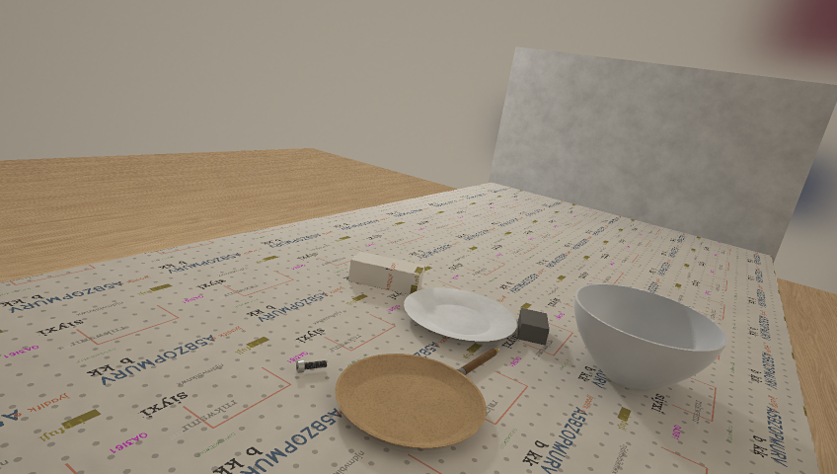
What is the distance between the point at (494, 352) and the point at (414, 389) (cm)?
Around 13.6 cm.
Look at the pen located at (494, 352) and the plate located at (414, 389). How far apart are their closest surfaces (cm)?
Around 0.6 cm.
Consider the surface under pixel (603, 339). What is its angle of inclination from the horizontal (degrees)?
Around 71 degrees.
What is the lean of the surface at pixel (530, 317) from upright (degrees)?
Around 90 degrees.
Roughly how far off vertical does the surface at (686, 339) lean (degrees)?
Around 28 degrees.
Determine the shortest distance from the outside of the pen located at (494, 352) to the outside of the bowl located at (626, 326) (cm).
Around 10.2 cm.
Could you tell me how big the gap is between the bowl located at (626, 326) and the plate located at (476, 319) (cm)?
Around 8.2 cm.
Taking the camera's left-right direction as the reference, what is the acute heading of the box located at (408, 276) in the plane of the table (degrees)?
Around 11 degrees.
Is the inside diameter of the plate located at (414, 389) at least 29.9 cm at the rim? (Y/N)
N.
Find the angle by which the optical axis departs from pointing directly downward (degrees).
Around 73 degrees.
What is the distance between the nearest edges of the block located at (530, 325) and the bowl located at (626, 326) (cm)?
Around 4.1 cm.
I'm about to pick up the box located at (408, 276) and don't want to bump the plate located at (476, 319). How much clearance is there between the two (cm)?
Around 0.8 cm.
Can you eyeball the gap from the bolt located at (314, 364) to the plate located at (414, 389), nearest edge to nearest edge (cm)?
Around 2.5 cm.
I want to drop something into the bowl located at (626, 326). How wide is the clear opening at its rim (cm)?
Around 16.9 cm.
